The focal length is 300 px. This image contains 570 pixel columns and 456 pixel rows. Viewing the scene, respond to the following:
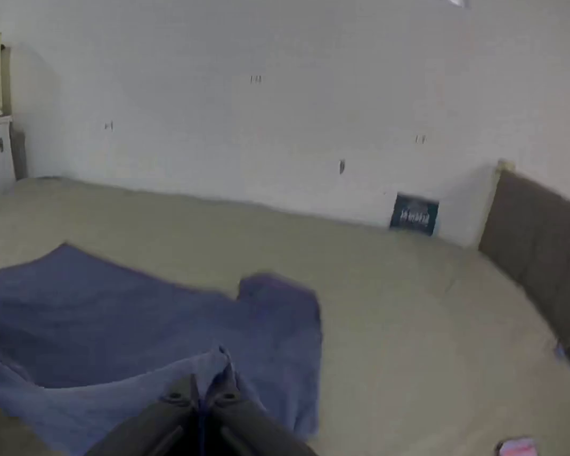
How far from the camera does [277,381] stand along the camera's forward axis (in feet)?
1.214

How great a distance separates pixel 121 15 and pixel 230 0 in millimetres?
466

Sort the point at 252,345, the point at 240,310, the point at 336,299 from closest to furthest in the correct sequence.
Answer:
1. the point at 252,345
2. the point at 240,310
3. the point at 336,299

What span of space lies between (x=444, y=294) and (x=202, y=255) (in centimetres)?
58.3

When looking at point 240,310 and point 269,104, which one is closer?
point 240,310

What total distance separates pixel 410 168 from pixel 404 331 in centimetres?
71.5

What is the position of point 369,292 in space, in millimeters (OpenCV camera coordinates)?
(187, 135, 639)

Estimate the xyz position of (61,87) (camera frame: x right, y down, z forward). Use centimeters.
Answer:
(-99.5, -70.0, 105.0)

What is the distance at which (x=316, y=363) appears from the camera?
0.417 meters

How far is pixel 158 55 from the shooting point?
0.989 metres

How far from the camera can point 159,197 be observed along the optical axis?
1062 mm

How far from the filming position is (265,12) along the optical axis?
91.5cm

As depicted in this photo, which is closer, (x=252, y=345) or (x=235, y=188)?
(x=252, y=345)

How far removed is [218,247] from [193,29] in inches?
33.07

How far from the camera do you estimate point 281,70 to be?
99.1 centimetres

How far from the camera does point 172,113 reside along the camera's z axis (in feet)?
3.516

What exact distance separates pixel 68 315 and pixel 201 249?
369 mm

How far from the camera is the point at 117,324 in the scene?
0.403m

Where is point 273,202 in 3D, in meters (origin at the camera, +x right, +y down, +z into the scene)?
(-0.044, -0.097, 1.161)

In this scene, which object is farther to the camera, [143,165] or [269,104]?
[143,165]

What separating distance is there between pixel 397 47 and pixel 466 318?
874 mm

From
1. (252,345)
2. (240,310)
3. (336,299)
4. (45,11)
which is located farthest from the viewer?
(45,11)

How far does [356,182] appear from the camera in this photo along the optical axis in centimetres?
110.7
